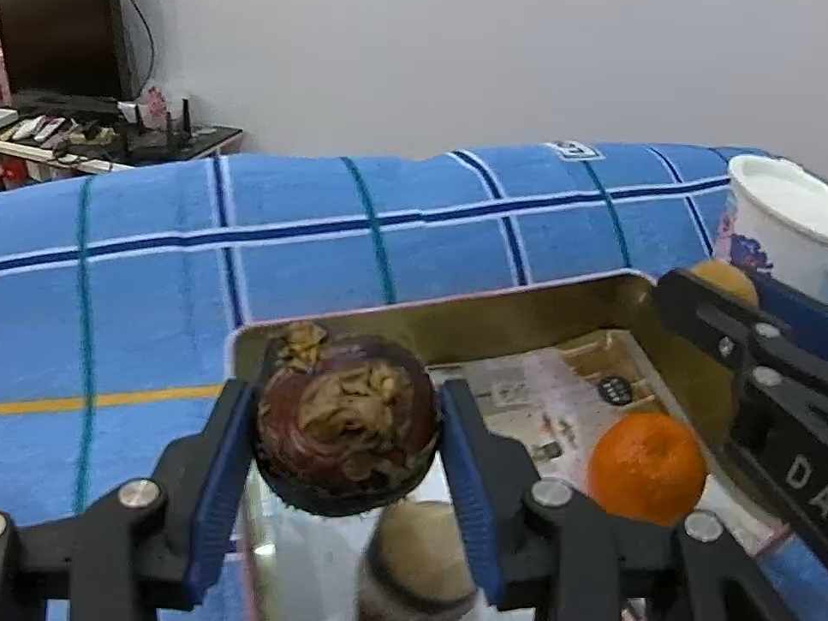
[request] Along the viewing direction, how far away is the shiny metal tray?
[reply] 23.0 cm
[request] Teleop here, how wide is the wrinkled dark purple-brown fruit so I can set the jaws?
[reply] 4.0 cm
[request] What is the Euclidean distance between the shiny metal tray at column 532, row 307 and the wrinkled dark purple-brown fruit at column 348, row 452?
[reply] 15.7 cm
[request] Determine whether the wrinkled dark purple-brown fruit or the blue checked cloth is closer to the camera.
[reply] The wrinkled dark purple-brown fruit
